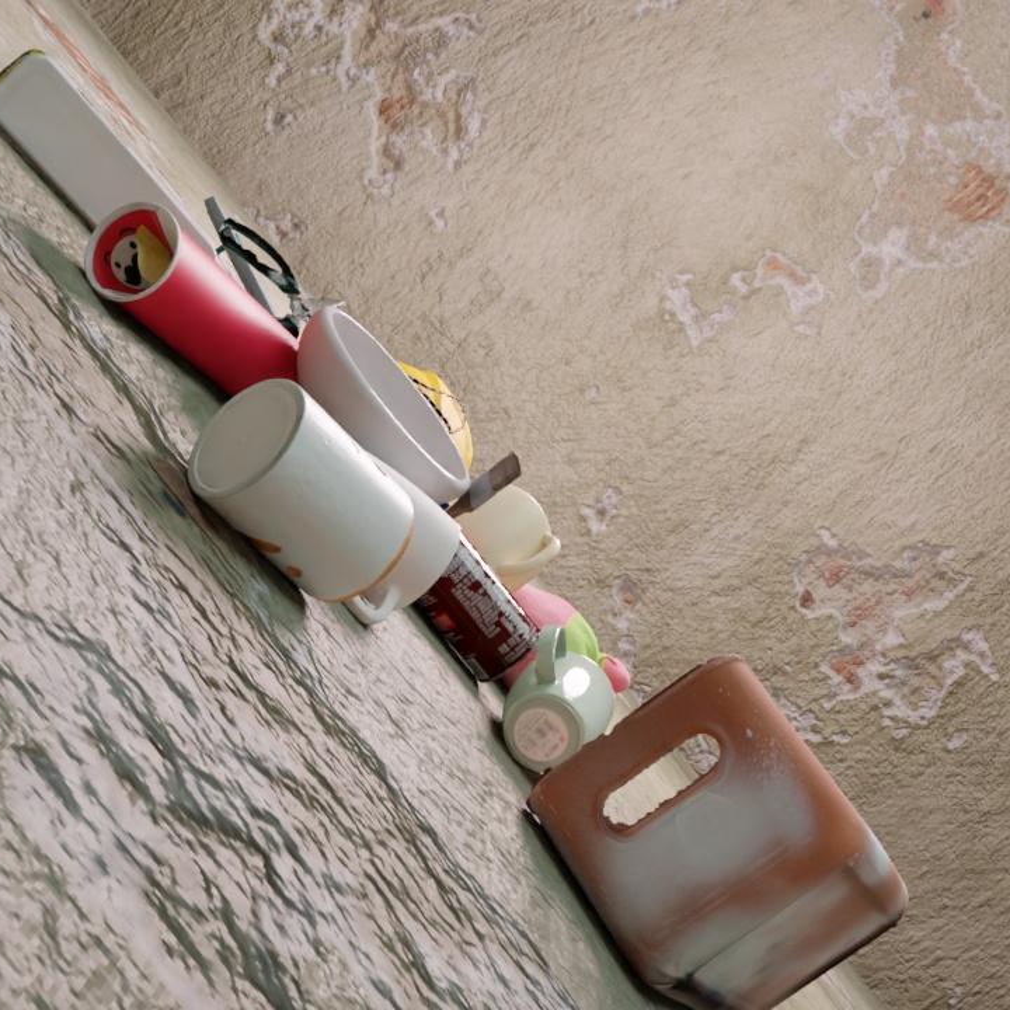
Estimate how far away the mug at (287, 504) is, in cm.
71.4
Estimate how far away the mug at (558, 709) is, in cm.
101.3
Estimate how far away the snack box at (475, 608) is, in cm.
108.5
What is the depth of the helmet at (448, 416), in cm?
146.7
